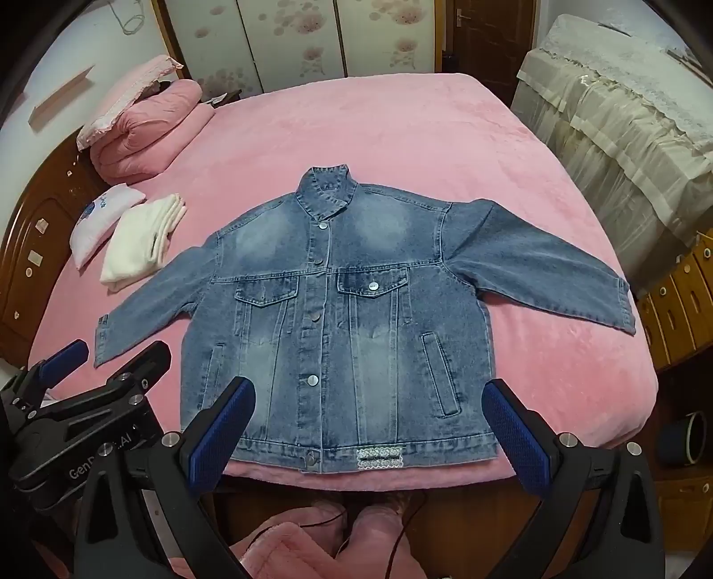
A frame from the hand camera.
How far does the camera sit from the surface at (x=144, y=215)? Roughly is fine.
About 36 in from the camera.
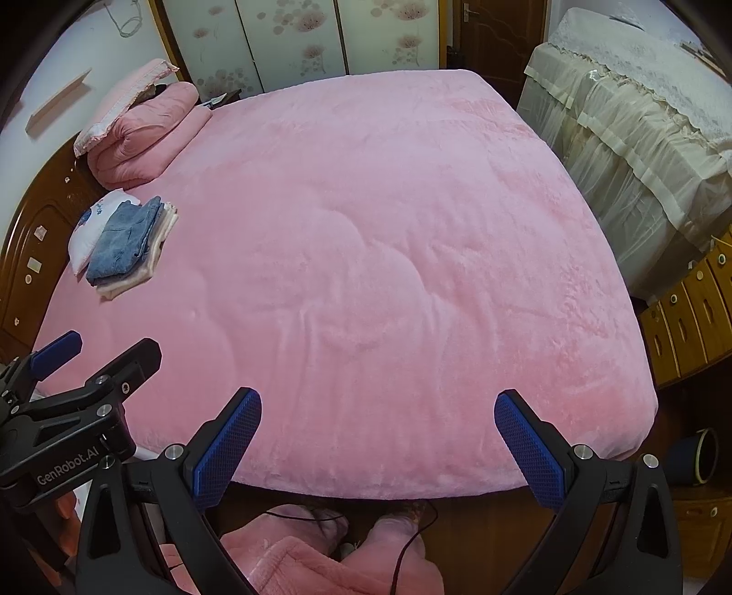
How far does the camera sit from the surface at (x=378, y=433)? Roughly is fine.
About 17 in from the camera.
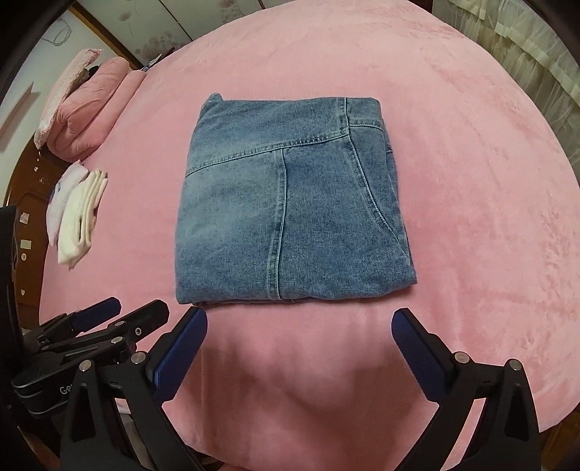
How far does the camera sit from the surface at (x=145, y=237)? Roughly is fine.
About 14 in from the camera.
